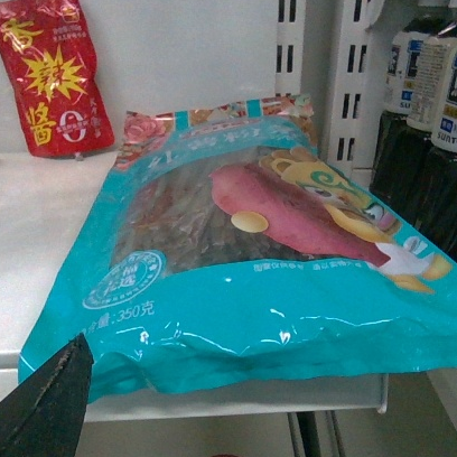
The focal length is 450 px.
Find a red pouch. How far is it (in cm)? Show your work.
Location: (49, 72)
Endpoints: (10, 79), (94, 52)
Span in the image = √((94 − 10)² + (79 − 52)²) = 88 px
Real span ≈ 8.8 cm
Depth = focal length × real span ÷ span in the image = 450 × 8.8 ÷ 88 = 45.0 cm
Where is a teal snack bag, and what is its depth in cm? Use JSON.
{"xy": [255, 257], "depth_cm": 21.2}
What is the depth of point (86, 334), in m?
0.194
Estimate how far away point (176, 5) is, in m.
0.442
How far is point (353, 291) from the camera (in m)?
0.193
